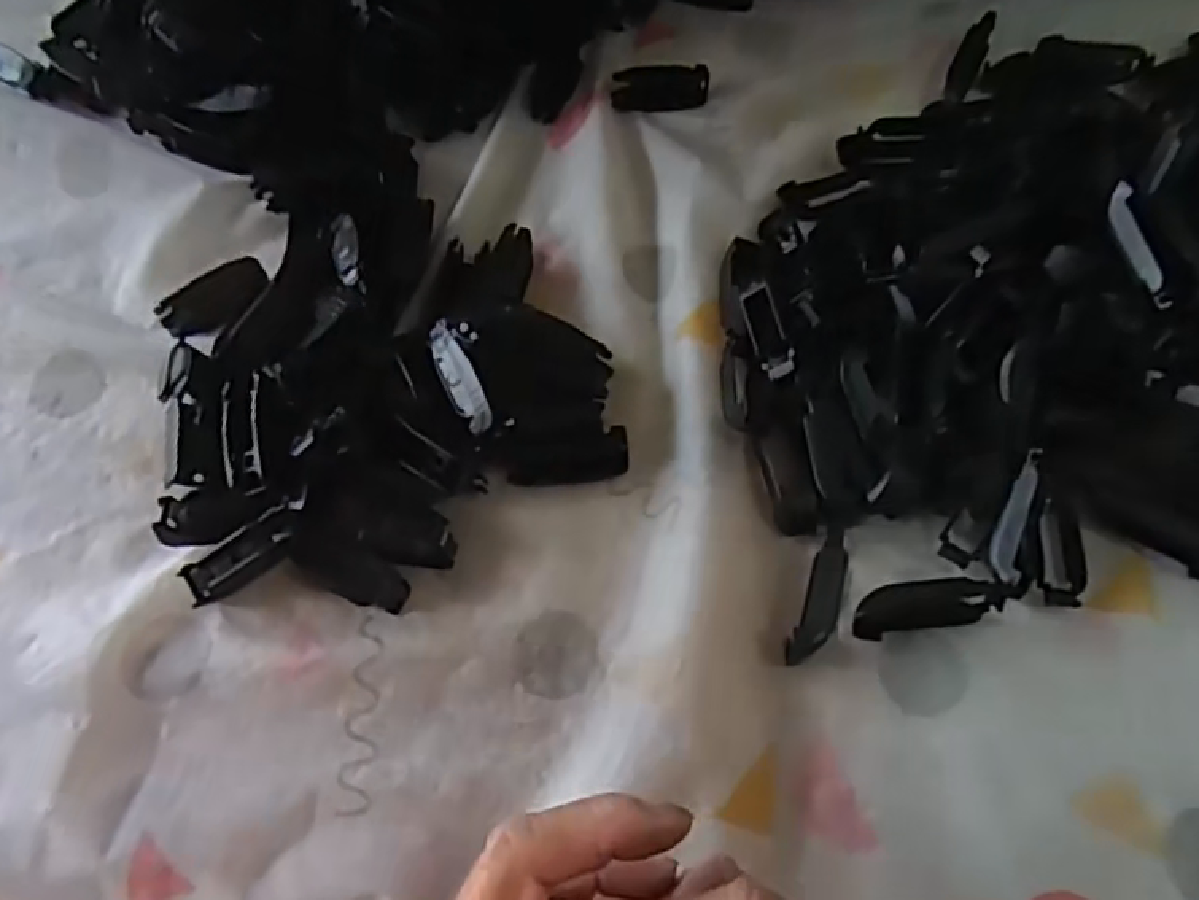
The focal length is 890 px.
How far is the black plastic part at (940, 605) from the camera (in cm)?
33.5
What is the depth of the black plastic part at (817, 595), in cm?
33.8
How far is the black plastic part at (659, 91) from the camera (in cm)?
46.1
